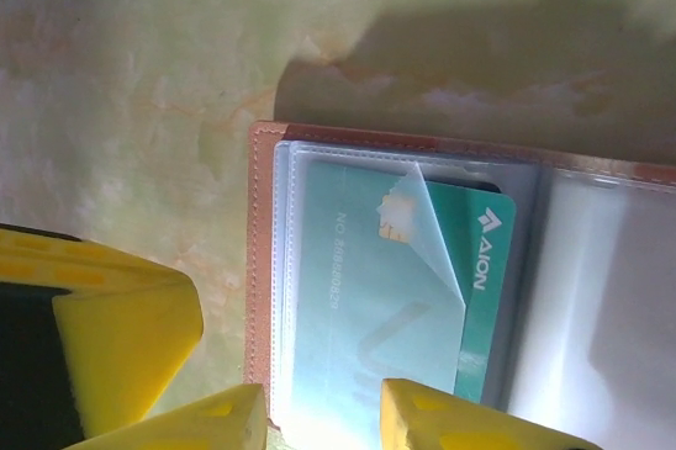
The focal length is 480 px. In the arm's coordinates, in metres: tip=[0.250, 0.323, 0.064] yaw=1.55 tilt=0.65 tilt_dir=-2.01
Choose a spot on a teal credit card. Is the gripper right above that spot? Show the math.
Teal credit card: at (400, 271)
Where the gripper would land: (403, 337)
Gap right in the picture ≈ -0.001 m
Gap up in the picture ≈ 0.017 m
Picture right, in the arm's axes = (cos(yaw), sin(yaw)) = (cos(1.55), sin(1.55)) = (0.021, 1.000)
Picture up, in the arm's axes = (-sin(yaw), cos(yaw)) = (-1.000, 0.021)
Move = gap right × picture right + gap up × picture up = -0.001 × (0.021, 1.000) + 0.017 × (-1.000, 0.021) = (-0.017, -0.001) m
Target = tip + move = (0.250, 0.323) + (-0.017, -0.001) = (0.233, 0.322) m
Distance to move = √((-0.017)² + (-0.001)²) = 0.017 m
Lined up (within 0.02 m)? 0.017 < 0.02, so yes
